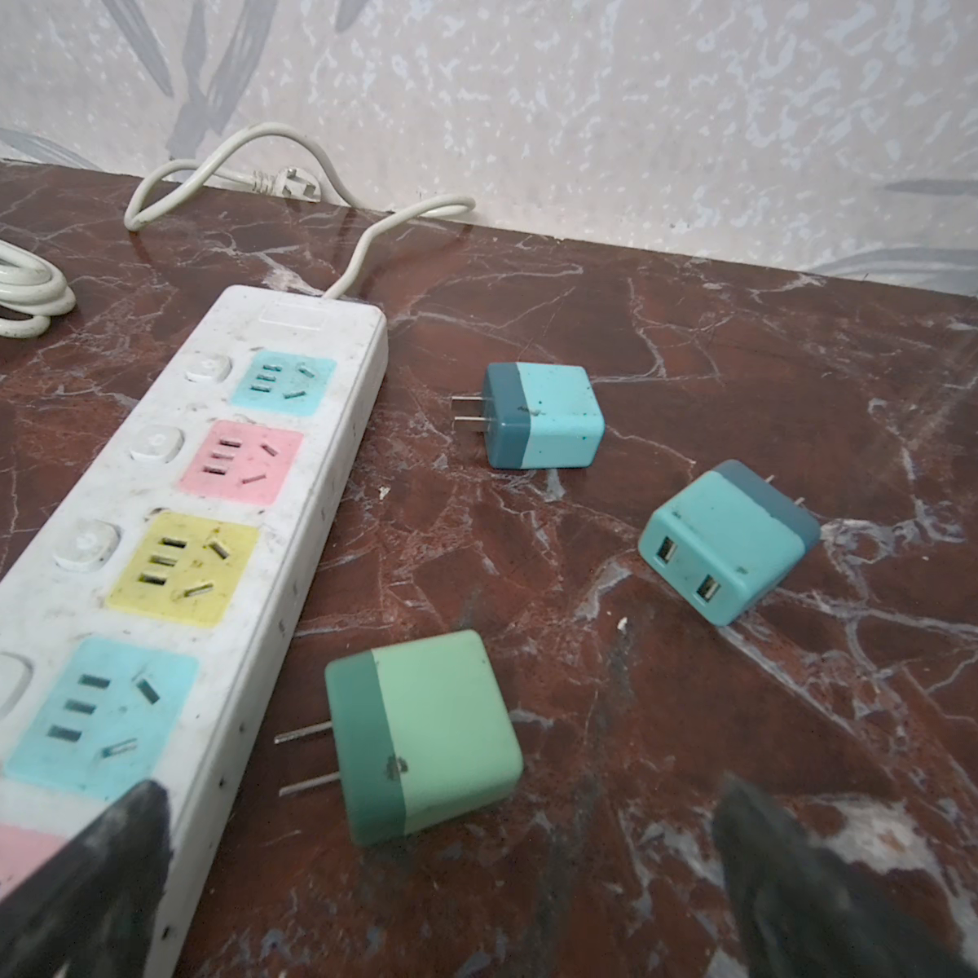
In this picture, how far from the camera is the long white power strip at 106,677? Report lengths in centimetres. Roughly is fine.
14 centimetres

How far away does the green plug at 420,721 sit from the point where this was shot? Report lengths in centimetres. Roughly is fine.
14 centimetres

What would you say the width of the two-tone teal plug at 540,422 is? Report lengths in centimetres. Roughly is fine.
4 centimetres

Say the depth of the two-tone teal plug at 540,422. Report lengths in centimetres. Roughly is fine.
22 centimetres

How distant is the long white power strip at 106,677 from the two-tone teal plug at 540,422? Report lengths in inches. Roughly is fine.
6 inches

